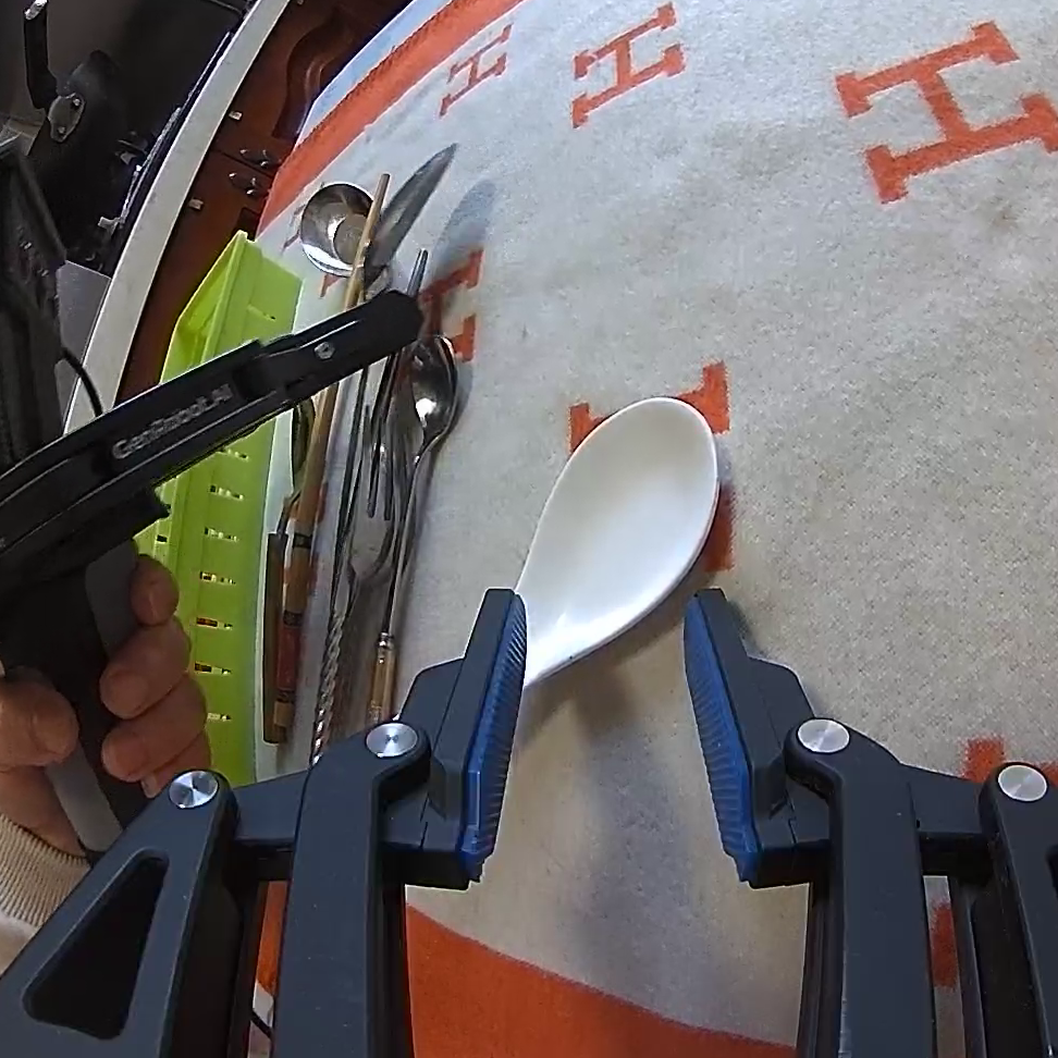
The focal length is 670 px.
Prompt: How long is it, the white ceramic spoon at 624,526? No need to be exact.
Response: 6 cm

